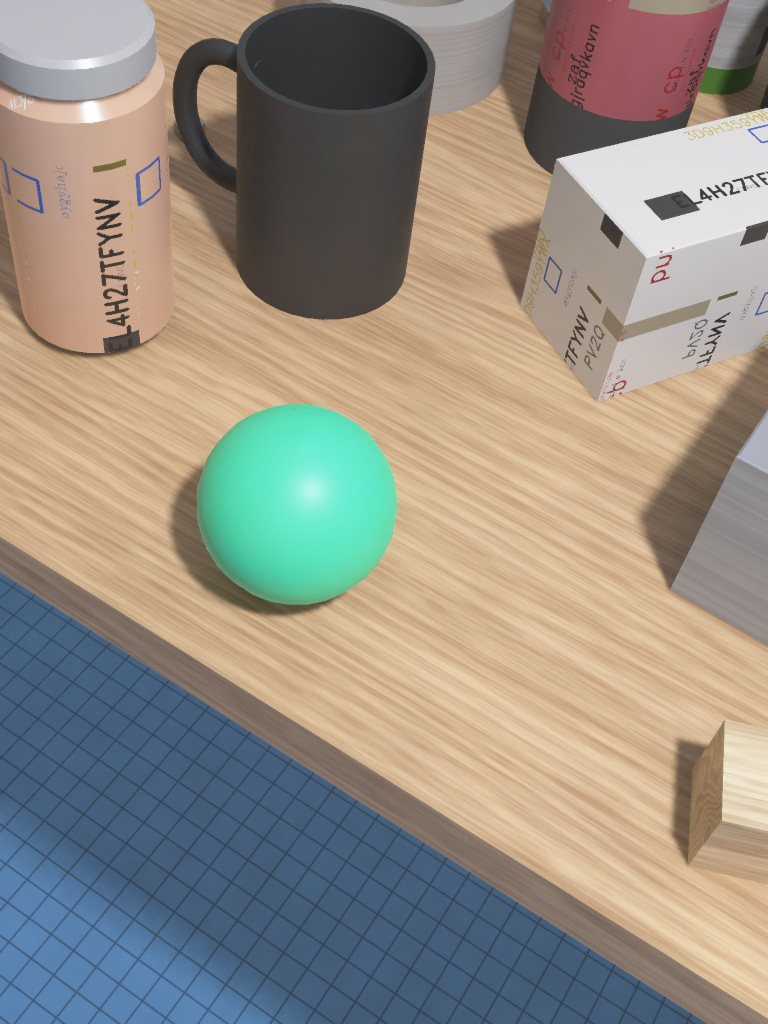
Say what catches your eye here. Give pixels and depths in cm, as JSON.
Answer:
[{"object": "mug", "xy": [317, 161], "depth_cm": 45.2}, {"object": "jar", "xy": [86, 170], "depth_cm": 41.4}]

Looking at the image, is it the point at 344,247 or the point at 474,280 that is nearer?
the point at 344,247

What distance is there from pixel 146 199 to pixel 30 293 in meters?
0.064

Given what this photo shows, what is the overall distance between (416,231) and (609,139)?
100 millimetres

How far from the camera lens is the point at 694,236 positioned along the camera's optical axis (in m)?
0.449

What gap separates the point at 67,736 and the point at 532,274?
85.0 centimetres

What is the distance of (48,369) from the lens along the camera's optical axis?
481 mm

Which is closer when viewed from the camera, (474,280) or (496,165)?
(474,280)

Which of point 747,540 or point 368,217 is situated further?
point 368,217

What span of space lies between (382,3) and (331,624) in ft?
1.061

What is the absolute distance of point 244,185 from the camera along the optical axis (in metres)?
0.484

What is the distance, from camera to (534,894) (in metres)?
0.385

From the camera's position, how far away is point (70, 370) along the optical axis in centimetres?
48.2

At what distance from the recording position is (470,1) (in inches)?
23.26

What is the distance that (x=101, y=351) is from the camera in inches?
18.90

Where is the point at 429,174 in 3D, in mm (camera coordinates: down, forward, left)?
(-160, 582, -22)

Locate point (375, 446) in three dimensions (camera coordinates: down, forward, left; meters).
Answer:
(-0.021, 0.400, 0.003)

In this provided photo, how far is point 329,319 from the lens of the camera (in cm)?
51.4
